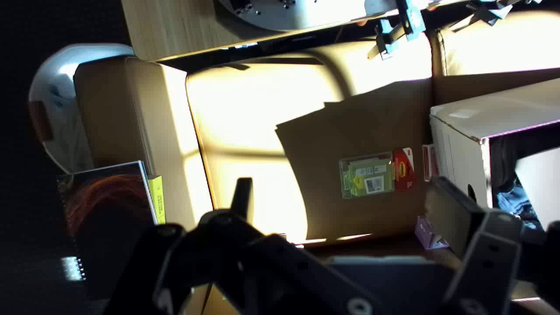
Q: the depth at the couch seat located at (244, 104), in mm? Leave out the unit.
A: 743
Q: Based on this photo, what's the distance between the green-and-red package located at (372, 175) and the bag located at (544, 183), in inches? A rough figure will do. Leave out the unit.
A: 12
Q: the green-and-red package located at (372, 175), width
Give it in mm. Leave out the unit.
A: 94
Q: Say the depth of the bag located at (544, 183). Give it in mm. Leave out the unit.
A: 535
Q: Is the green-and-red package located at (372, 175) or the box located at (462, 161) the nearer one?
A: box
